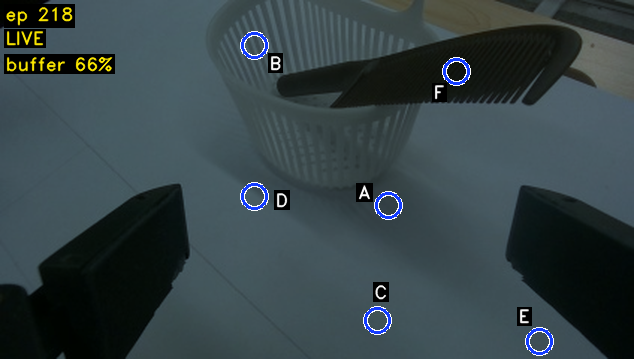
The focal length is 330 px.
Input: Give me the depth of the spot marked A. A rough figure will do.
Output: Around 23 cm.
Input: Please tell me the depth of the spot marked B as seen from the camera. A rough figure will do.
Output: Around 24 cm.
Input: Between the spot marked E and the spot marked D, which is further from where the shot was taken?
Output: The spot marked D.
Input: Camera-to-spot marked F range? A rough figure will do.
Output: Around 14 cm.
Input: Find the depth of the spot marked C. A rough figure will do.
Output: Around 20 cm.
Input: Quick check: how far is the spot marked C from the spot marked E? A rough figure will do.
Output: Around 9 cm.
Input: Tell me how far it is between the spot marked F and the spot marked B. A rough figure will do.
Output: Around 16 cm.
